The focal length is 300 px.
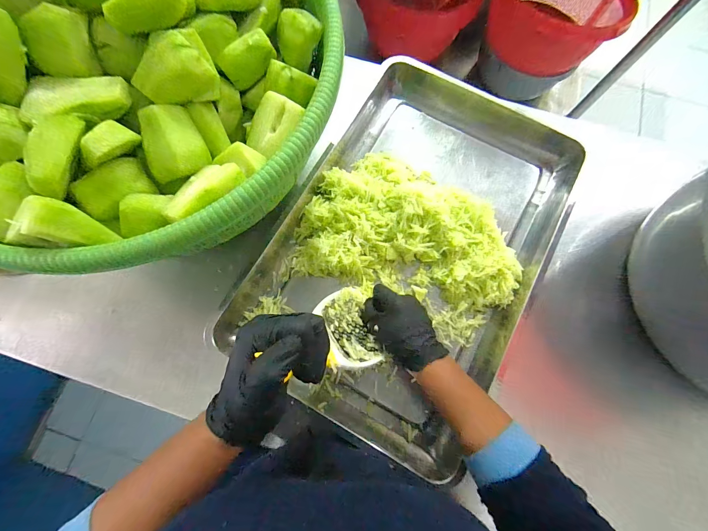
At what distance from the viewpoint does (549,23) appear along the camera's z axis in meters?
1.210

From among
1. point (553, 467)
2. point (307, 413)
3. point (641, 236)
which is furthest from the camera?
point (641, 236)

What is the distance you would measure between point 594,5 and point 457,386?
6.585 ft

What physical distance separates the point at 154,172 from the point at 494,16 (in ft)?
5.230

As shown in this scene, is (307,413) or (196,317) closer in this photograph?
(307,413)

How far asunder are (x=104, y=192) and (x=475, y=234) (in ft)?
1.560

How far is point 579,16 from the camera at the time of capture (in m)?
1.464

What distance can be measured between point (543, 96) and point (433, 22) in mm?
669

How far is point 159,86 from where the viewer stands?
0.293 metres

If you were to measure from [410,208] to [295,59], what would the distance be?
0.802ft

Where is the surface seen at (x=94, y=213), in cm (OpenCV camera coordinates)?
(-25.3, -5.0, 29.6)

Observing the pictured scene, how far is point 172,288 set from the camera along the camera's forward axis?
0.475 metres

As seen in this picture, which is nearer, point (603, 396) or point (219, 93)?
point (219, 93)

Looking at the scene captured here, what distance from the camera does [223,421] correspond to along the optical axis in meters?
0.235

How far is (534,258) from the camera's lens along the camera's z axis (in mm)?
488

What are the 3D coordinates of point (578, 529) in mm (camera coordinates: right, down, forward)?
(192, 226, 259)

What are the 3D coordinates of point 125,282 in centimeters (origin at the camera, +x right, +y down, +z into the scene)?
(-35.0, 2.7, 46.4)

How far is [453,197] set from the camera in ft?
1.643

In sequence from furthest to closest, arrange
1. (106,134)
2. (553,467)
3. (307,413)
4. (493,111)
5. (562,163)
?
(493,111)
(562,163)
(307,413)
(553,467)
(106,134)

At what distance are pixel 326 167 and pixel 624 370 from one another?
0.618 metres

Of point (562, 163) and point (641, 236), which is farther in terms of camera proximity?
point (562, 163)

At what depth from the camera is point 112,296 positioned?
462 mm

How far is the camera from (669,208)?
442 mm
